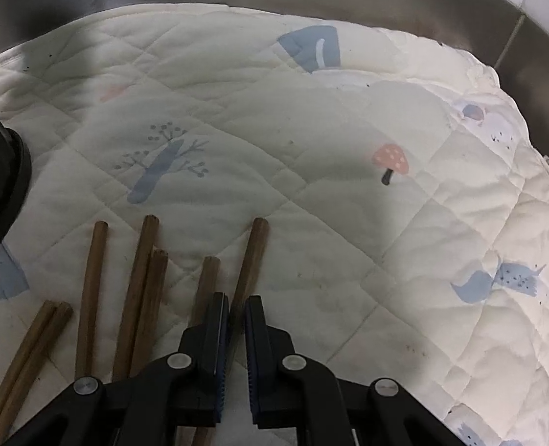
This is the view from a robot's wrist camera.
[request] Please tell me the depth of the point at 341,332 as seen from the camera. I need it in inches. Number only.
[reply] 5.1
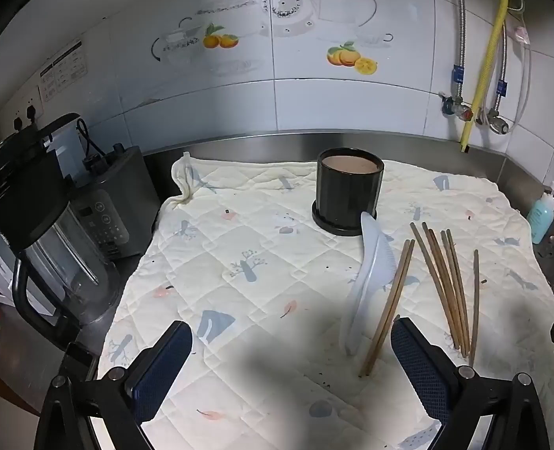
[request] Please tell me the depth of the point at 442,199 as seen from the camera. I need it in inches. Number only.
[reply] 17.3
